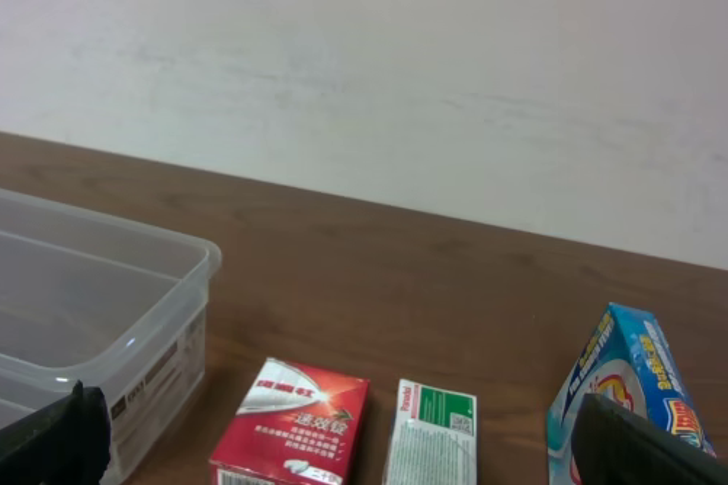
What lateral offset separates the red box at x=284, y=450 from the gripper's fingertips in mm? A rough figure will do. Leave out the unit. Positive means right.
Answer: -30
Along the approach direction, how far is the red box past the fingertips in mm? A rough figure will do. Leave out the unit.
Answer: 112
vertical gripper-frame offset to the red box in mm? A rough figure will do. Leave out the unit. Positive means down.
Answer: 123
